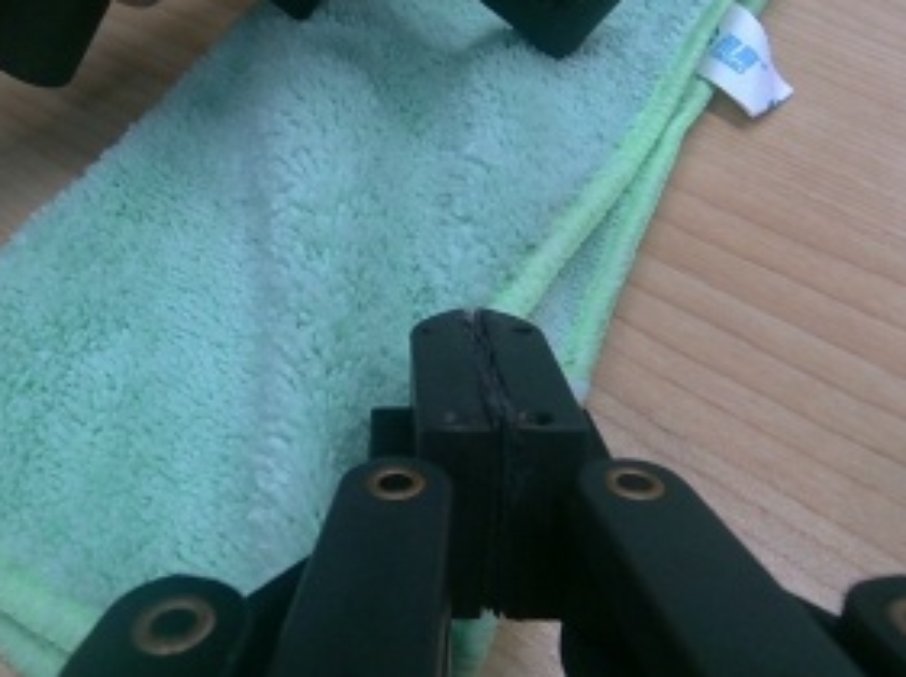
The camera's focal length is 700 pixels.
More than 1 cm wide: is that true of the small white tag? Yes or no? yes
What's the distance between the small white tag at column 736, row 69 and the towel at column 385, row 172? approx. 9 cm
